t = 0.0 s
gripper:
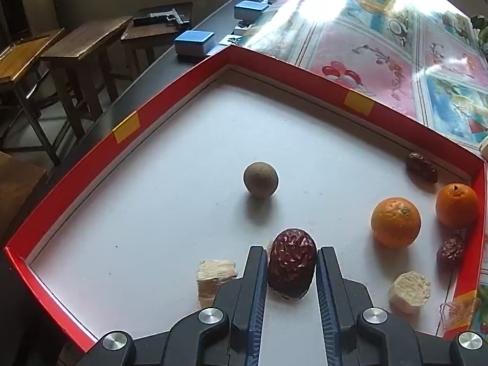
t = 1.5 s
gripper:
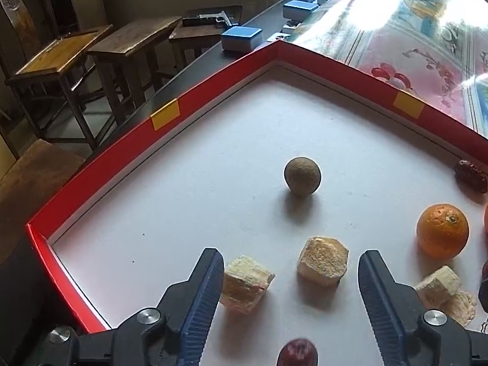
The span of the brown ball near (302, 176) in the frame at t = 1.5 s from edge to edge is 2.1 centimetres.
